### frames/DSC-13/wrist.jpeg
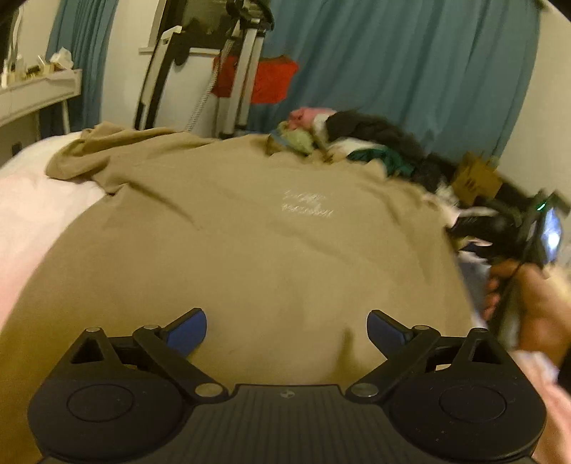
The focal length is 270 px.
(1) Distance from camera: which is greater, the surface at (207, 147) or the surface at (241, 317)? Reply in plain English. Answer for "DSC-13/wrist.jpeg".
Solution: Looks like the surface at (207, 147).
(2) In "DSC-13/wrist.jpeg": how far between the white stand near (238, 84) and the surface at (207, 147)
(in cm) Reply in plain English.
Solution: It comes to 54.9 cm.
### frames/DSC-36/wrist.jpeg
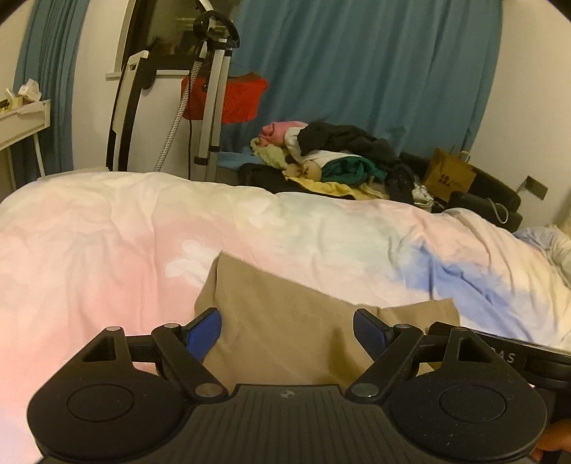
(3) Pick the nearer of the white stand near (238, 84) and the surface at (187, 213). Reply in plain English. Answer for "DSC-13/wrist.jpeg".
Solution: It looks like the surface at (187, 213) is nearer.
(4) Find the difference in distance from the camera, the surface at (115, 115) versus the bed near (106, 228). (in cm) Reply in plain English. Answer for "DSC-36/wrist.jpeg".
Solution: 61.3 cm farther.
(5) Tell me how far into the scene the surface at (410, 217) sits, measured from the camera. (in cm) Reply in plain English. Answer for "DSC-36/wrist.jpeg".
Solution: I'd estimate 49.8 cm.
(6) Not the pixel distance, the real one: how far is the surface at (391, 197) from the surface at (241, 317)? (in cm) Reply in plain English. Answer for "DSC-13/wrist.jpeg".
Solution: Estimated: 29.1 cm.
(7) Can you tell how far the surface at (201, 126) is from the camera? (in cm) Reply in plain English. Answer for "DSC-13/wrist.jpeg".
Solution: Maybe 122.5 cm.
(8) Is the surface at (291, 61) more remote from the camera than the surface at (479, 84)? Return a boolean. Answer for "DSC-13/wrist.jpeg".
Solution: False
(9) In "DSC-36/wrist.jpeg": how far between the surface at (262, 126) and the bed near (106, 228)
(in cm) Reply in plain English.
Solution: Just about 115.8 cm.
